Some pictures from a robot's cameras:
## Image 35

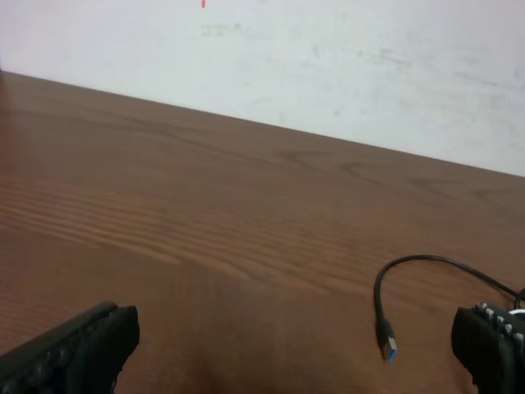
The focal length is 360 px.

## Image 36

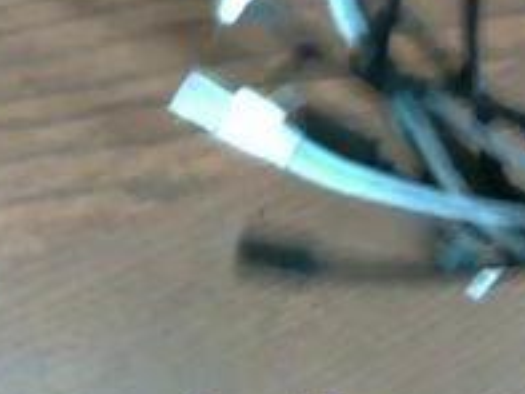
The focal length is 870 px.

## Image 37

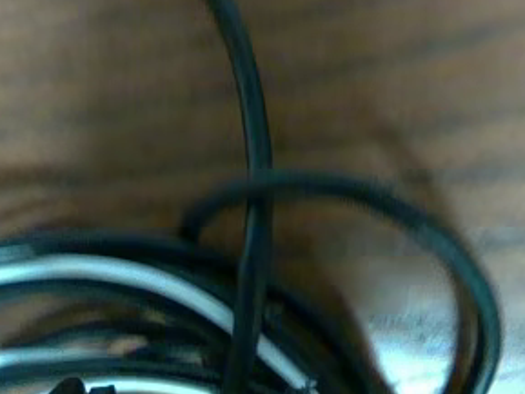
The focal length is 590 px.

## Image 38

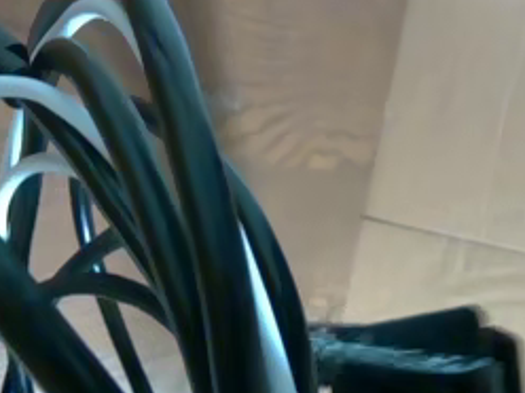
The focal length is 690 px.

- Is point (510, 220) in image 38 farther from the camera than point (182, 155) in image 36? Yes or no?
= Yes
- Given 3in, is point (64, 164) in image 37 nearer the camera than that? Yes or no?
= No
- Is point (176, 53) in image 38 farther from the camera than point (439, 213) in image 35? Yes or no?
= No
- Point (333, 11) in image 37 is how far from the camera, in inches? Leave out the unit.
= 4.6
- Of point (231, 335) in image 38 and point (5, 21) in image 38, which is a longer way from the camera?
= point (5, 21) in image 38
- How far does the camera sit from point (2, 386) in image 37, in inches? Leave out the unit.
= 4.7
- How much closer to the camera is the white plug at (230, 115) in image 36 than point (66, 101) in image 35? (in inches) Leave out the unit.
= 9.6
